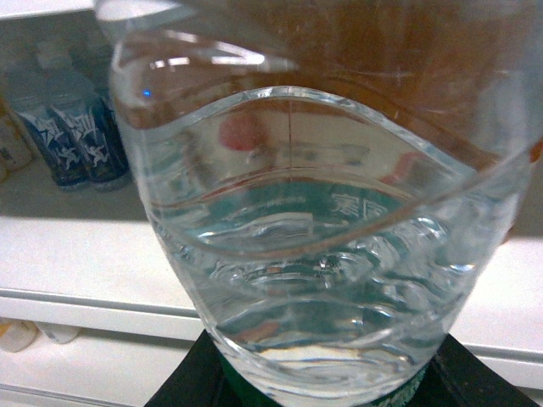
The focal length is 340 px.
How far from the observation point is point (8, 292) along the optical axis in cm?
40.9

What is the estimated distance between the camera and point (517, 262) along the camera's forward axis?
1.195 ft

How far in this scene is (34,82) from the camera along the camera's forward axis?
0.486 metres

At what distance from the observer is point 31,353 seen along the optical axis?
68.2cm

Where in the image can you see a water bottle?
(323, 220)

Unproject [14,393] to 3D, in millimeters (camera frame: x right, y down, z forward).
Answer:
(-487, 340, 624)

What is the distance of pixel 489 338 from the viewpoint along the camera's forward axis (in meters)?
0.303

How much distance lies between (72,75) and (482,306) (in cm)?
58.4

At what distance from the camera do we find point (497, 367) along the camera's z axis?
302 millimetres

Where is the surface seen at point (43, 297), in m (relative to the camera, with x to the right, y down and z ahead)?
(-0.275, 0.102, 0.394)

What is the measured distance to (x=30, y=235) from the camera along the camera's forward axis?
1.646 ft

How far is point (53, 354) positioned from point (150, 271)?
0.457 meters

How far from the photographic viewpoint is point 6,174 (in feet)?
2.150

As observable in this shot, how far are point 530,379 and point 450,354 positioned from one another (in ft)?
1.022

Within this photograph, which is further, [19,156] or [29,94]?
[19,156]

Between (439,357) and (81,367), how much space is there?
0.761 metres

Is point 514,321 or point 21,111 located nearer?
point 514,321

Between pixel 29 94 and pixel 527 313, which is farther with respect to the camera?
pixel 29 94
